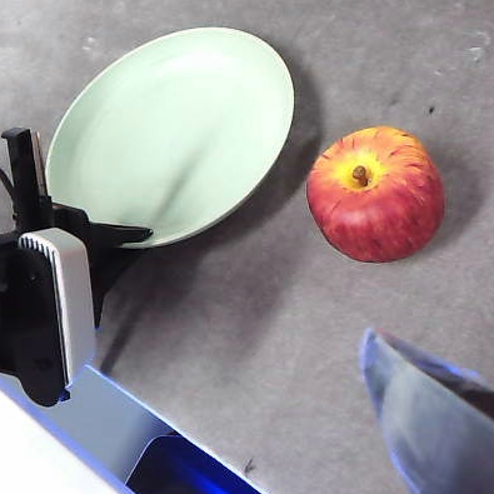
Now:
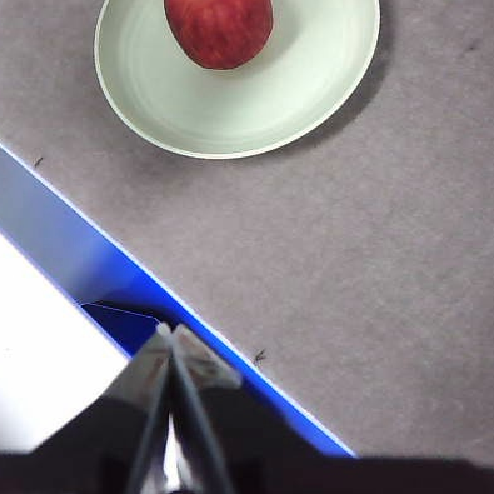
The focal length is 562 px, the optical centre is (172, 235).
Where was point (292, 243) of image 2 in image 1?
[259, 335]
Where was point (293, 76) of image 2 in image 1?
[231, 173]
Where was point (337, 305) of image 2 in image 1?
[316, 392]
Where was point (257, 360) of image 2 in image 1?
[246, 470]
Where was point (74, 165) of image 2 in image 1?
hidden
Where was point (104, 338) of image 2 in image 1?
[95, 474]
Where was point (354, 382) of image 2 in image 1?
[351, 476]
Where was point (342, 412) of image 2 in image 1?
out of view
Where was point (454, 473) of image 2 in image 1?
on the gripper
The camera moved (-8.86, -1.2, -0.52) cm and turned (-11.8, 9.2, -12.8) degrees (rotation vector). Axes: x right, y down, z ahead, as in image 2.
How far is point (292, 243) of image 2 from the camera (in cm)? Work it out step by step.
In image 1: (259, 335)
Lens distortion: small
Without the rotation = (259, 335) rotated by (11.8, -9.2, 12.8) degrees = (157, 225)
Shift in x = 157 - 292 = -135 px
Pixels from centre = 157 - 172 = -15 px
Depth = (focal length · move right - pixels from centre · move ahead) / shift = (562 · (-8.86) - (-15) · (-0.52)) / (-135) = (-4979.32 - 7.8) / (-135) = -4987.12 / (-135) = 36.9 cm
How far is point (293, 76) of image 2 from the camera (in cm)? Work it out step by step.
In image 1: (231, 173)
Lens distortion: small
Without the rotation = (231, 173) rotated by (11.8, -9.2, 12.8) degrees = (168, 58)
Shift in x = 168 - 293 = -125 px
Pixels from centre = 168 - 172 = -4 px
Depth = (focal length · move right - pixels from centre · move ahead) / shift = (562 · (-8.86) - (-4) · (-0.52)) / (-125) = (-4979.32 - 2.08) / (-125) = -4981.4 / (-125) = 39.9 cm
